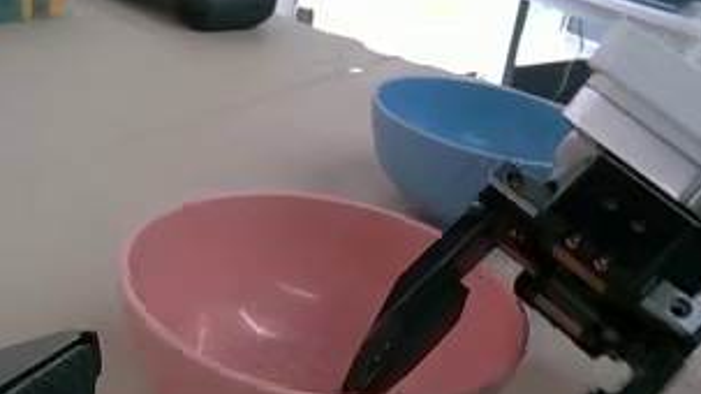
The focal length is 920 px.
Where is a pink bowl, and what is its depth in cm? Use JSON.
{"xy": [251, 293], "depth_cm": 35.4}
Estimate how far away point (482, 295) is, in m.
0.31
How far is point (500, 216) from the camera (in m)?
0.28
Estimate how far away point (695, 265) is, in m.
0.26
